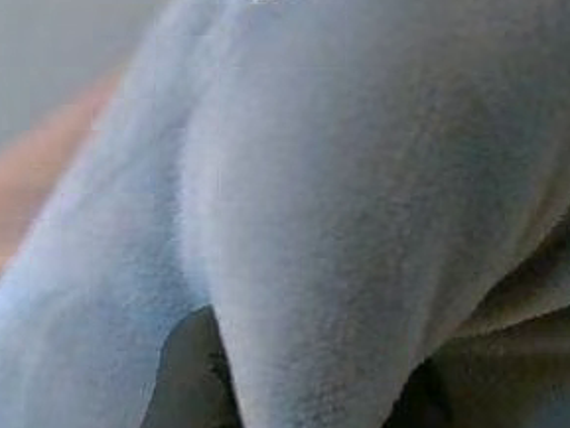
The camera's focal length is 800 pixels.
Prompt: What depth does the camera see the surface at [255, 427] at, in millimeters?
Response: That's 64 millimeters.

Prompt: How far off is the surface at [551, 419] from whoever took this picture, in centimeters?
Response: The depth is 10 centimeters.

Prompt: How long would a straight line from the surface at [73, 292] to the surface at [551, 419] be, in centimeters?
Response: Somewhere around 7 centimeters.

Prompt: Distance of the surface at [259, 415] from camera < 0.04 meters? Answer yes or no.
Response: No.

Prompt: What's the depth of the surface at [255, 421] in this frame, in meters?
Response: The camera is 0.06 meters from the surface at [255, 421].

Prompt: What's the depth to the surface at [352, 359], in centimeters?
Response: 6 centimeters from the camera.

